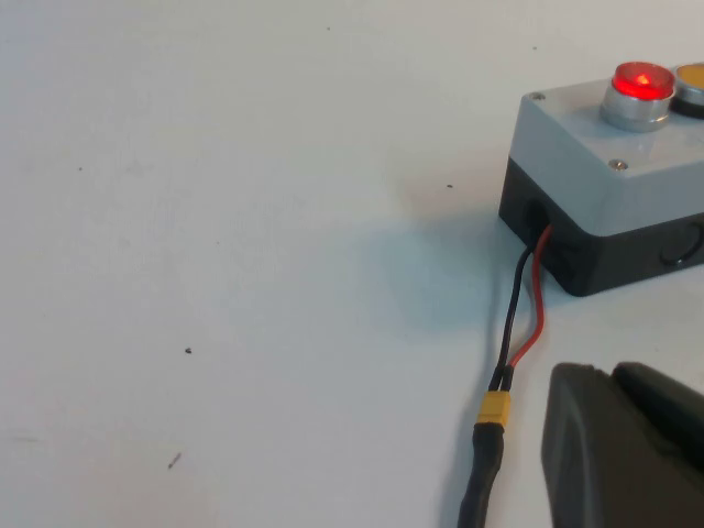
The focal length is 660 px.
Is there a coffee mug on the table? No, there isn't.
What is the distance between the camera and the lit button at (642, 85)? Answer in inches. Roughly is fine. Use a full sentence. Relative to the camera, the lit button at (642, 85) sits at a depth of 11 inches.
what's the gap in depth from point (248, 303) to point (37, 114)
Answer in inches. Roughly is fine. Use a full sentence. Point (37, 114) is farther from the camera than point (248, 303) by 5 inches.
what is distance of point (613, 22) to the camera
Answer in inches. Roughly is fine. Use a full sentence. The depth of point (613, 22) is 21 inches.
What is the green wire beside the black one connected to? It's red, not green, and goes into the box.
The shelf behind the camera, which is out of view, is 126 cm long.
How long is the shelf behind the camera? The shelf behind the camera is 126 cm long.
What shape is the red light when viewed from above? The red light is round.
